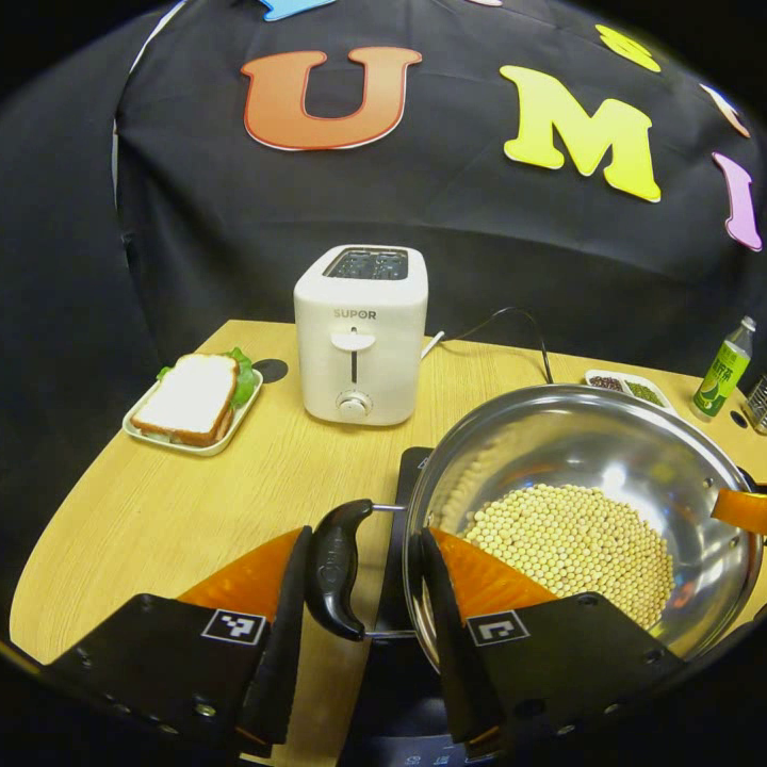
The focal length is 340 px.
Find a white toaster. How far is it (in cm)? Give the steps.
Position in the image: (360, 336)
Edges: (297, 335), (423, 335)
Size in pixels = 423 - 297 = 126 px
True size: about 10.7 cm
Distance = focal length * true size / size in pixels = 340 * 10.7 / 126 = 28.9 cm
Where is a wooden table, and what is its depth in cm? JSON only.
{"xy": [177, 511], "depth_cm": 23.1}
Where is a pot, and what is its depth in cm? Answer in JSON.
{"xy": [614, 447], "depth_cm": 21.8}
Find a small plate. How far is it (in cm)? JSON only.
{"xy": [205, 451], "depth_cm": 27.9}
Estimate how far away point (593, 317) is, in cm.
55.8
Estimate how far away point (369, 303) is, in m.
0.255
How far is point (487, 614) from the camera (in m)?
0.070
